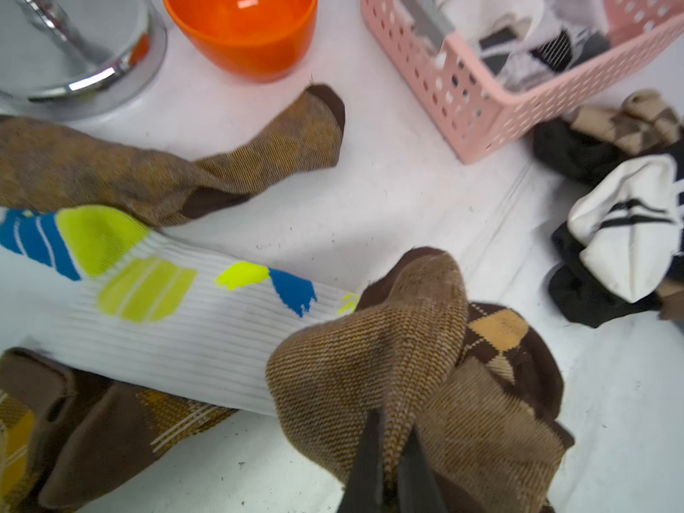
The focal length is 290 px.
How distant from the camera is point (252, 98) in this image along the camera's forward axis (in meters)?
0.260

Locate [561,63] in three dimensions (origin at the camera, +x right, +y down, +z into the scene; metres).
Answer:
(0.205, -0.169, 0.243)

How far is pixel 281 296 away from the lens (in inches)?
7.91

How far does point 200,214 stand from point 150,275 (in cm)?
5.0

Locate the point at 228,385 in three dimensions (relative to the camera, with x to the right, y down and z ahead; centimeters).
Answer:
(-6.5, 7.2, 18.1)

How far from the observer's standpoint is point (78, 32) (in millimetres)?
253

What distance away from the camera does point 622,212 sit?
0.589 ft

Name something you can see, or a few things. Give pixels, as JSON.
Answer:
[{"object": "brown ribbed sock", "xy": [371, 355]}]

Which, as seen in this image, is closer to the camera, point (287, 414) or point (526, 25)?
point (287, 414)

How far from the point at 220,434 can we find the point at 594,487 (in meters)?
0.254

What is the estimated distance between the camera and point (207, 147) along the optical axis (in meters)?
0.249

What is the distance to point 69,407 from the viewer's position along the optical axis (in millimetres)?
169

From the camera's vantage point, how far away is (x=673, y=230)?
0.546 feet

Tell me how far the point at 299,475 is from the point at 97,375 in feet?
0.426

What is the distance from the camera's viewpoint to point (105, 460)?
160mm

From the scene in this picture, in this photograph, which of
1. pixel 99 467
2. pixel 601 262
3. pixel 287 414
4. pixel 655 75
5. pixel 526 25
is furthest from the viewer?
pixel 655 75

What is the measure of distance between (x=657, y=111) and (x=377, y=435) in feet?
1.054

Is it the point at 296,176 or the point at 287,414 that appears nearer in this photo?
the point at 287,414
